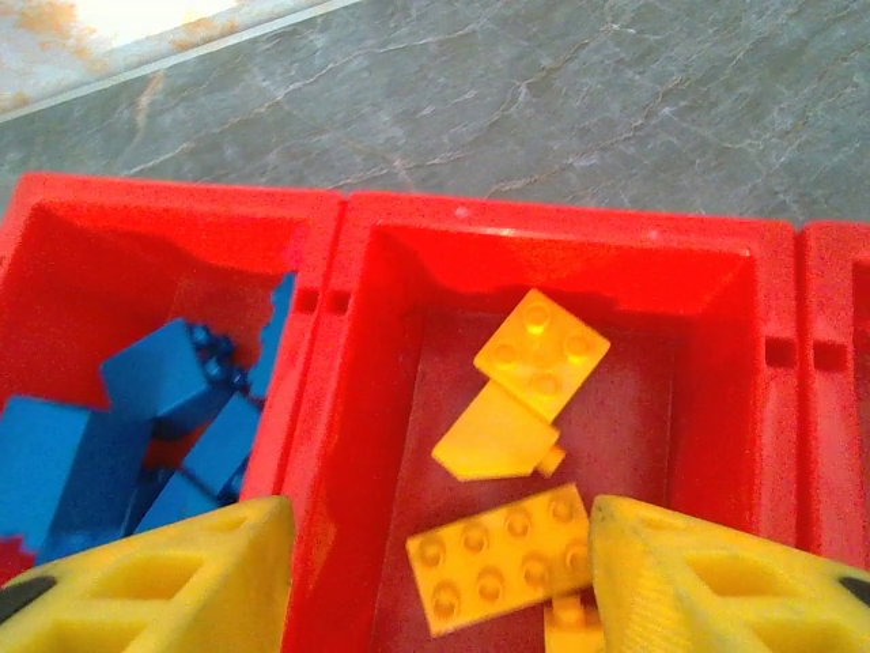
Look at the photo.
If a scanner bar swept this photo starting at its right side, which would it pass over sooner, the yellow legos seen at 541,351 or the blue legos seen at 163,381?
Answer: The yellow legos.
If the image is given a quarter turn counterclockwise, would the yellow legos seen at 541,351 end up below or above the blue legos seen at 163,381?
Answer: Above.
